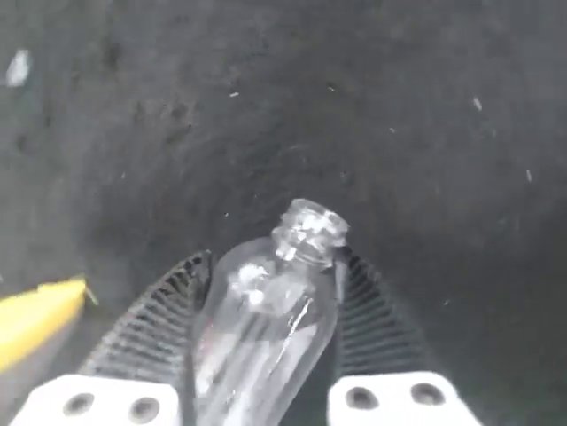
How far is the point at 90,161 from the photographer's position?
15.4 centimetres

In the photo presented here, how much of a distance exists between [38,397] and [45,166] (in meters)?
0.11

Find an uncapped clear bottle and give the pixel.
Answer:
(265, 328)

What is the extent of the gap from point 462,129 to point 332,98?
4.2cm

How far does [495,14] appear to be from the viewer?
0.12m

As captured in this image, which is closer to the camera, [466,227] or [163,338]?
[163,338]

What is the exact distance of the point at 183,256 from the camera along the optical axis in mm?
153

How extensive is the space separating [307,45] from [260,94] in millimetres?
22

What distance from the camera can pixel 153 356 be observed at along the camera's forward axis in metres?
0.09

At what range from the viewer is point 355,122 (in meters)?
0.13

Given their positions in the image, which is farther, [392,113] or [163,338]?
[392,113]

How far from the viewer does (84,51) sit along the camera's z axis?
149mm

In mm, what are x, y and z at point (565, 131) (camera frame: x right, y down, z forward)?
(88, -23, 123)

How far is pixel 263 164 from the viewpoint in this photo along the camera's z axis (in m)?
0.14

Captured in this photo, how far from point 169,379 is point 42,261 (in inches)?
4.29

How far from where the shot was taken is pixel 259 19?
0.446ft

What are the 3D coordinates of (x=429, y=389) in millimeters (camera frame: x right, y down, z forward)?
(29, 35, 78)
